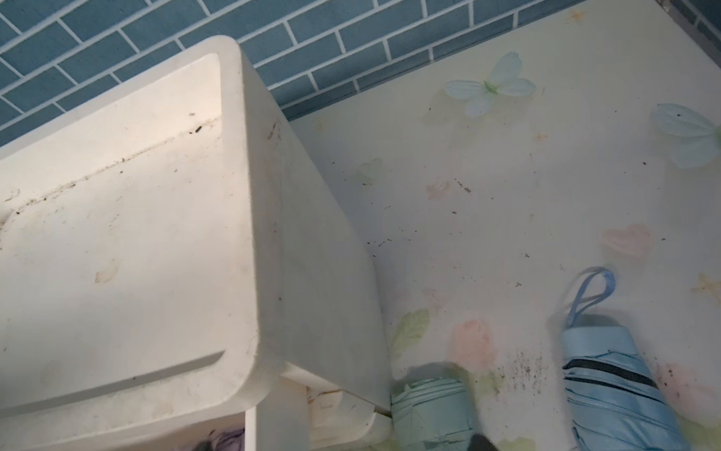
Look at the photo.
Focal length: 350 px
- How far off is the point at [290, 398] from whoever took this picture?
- 7.1 in
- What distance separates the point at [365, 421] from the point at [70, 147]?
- 11.8 in
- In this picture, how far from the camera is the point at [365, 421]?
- 10.8 in
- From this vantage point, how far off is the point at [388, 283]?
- 16.5 in
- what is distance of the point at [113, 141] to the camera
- 10.0 in
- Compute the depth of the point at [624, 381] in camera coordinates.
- 11.2 in
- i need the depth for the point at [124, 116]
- 9.6 in
